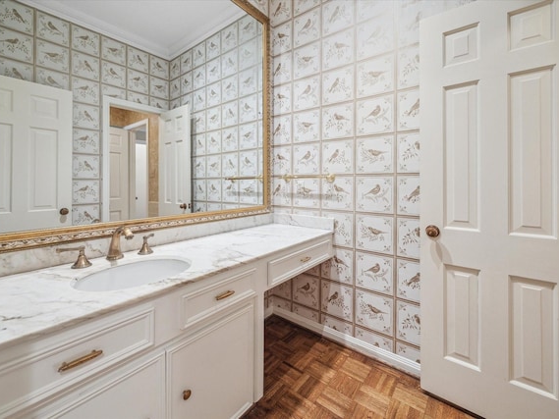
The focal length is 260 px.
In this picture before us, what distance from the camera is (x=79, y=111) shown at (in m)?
1.13

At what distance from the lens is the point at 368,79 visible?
163 centimetres

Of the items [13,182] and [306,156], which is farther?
[306,156]

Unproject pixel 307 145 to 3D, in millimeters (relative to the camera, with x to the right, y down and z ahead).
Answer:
(205, -465, 1921)

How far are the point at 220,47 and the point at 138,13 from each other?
0.54 metres

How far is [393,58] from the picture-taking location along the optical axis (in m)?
1.54

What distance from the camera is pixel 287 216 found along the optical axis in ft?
6.82

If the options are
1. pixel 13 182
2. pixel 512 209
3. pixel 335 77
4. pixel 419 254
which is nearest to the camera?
pixel 13 182

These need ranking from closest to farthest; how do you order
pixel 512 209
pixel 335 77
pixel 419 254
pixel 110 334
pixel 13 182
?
pixel 110 334 → pixel 13 182 → pixel 512 209 → pixel 419 254 → pixel 335 77

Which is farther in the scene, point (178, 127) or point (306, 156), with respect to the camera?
point (306, 156)

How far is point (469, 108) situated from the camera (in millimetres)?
1254

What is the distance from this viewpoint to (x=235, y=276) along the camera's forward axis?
1115 mm

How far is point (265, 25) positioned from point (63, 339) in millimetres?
2276

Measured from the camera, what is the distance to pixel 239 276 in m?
1.13

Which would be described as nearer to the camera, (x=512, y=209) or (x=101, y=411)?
(x=101, y=411)

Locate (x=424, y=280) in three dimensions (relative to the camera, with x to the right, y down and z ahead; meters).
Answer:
(0.76, 0.37, 1.40)

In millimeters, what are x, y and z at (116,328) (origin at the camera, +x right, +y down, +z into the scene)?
(-471, 342, 748)

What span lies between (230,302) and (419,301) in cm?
109

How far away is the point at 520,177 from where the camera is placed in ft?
3.81

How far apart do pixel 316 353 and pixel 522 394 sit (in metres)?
1.02

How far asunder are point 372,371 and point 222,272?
1199 millimetres

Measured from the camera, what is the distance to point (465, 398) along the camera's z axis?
1.32 metres

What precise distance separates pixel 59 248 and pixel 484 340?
1.92m
